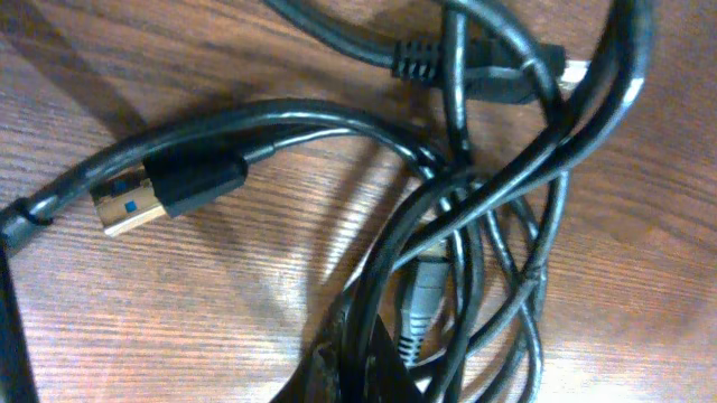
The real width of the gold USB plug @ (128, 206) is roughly 1.4 cm.
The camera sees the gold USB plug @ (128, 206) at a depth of 8.4 cm.
